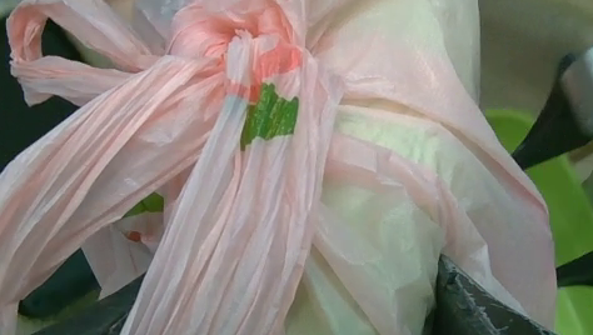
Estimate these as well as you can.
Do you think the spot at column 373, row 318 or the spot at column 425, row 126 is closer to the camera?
spot at column 373, row 318
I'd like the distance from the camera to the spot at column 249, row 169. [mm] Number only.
113
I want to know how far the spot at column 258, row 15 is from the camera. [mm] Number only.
140
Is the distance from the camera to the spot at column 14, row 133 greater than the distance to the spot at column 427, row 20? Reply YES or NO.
YES
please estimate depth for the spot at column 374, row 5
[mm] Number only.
154
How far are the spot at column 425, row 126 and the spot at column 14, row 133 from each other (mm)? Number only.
538
